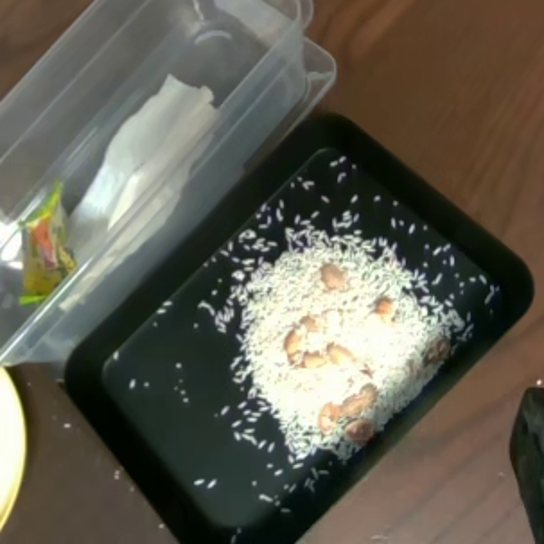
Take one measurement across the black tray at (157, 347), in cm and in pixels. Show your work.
Real span ≈ 28.6 cm
Edge pixels: (141, 489), (437, 193)
Span in the image = √((437 − 141)² + (489 − 193)²) = 419 px
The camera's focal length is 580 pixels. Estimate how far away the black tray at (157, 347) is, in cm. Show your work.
Depth = focal length × real span / span in the image = 580 × 28.6 / 419 = 39.6 cm
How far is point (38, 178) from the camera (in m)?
0.46
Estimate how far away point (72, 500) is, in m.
0.41
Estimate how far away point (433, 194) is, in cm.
39.6
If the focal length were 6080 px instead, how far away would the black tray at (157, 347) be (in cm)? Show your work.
Depth = focal length × real span / span in the image = 6080 × 28.6 / 419 = 415.0 cm
